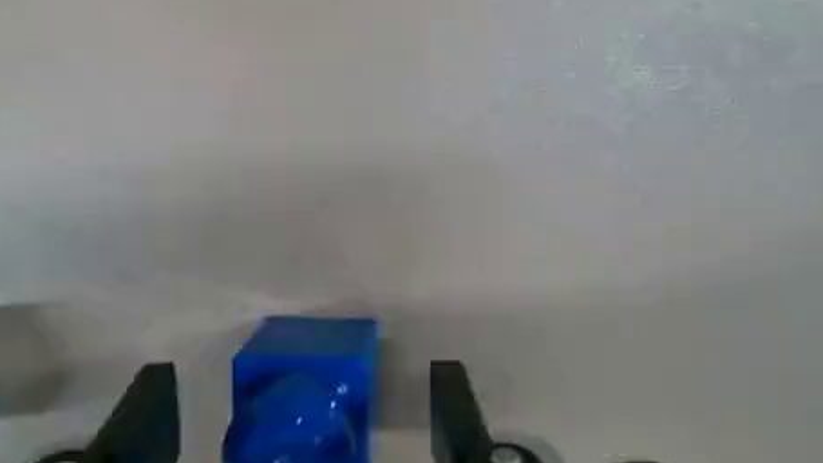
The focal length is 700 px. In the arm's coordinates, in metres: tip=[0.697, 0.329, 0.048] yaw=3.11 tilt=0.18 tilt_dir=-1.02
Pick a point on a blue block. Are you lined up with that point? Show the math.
Blue block: pixel (297, 444)
Going straight down, the gripper lands at: (307, 383)
Offset right in the image ≈ -0.001 m
Offset up in the image ≈ -0.009 m
Image right, in the arm's axes = (cos(yaw), sin(yaw)) = (cos(3.11), sin(3.11)) = (-1.000, 0.032)
Image up, in the arm's axes = (-sin(yaw), cos(yaw)) = (-0.032, -1.000)
Move = offset right × image right + offset up × image up = -0.001 × (-1.000, 0.032) + (-0.009) × (-0.032, -1.000) = (0.001, 0.009) m
New position = tip + move = (0.697, 0.329) + (0.001, 0.009) = (0.698, 0.338) m
Distance to move = √(0.001² + 0.009²) = 0.009 m
Lined up (within 0.02 m)? 0.009 < 0.02, so yes
